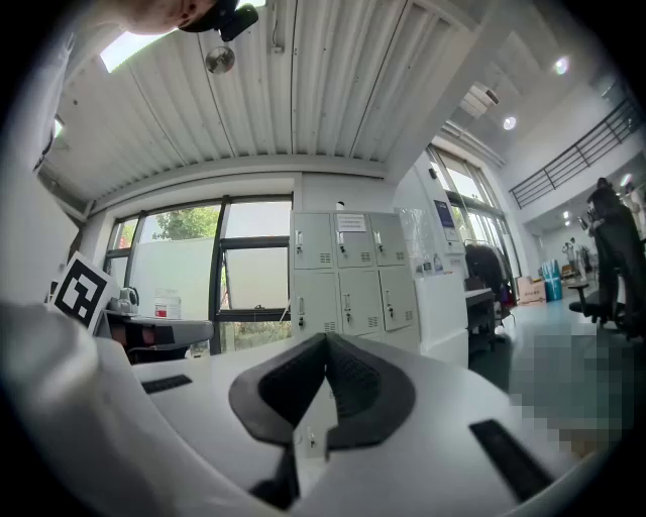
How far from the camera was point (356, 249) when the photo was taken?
1075 millimetres

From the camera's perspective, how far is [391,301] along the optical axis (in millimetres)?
1007

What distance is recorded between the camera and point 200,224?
67.20 inches

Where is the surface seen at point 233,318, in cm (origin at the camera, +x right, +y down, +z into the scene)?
(-102.9, 67.3, 148.8)

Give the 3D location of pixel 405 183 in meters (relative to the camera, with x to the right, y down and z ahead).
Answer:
(1.180, -1.117, 1.973)

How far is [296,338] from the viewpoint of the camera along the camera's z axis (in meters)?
0.85

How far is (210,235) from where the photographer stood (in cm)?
169.2

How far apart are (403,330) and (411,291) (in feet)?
0.98

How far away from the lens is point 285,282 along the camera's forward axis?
1721 mm

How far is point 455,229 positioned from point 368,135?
1837 millimetres

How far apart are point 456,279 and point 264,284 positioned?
1954 mm

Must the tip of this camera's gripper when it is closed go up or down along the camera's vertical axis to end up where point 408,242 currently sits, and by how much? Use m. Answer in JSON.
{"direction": "up", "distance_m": 0.186}

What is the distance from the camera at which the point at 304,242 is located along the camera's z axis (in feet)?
3.39

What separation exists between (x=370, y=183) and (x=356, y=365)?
217.0 cm

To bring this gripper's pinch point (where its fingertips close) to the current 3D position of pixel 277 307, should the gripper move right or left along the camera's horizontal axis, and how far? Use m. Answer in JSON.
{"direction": "left", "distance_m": 0.546}

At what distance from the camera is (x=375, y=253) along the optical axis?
42.92 inches

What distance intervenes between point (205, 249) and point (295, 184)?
4.588ft

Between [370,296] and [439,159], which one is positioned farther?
[439,159]

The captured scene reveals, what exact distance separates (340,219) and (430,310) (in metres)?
0.97

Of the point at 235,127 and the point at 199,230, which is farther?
the point at 199,230

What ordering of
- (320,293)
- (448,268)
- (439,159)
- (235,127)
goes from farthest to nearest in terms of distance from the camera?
(439,159)
(448,268)
(235,127)
(320,293)

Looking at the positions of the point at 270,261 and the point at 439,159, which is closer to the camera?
the point at 270,261

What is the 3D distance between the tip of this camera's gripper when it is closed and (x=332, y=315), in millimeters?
881

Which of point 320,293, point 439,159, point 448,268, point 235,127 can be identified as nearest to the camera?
point 320,293

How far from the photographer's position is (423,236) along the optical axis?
1.25 m

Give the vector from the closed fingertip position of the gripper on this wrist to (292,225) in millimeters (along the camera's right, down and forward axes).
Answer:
(-231, -287, 949)

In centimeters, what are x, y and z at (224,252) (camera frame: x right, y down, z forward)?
(-126.1, -6.9, 169.6)
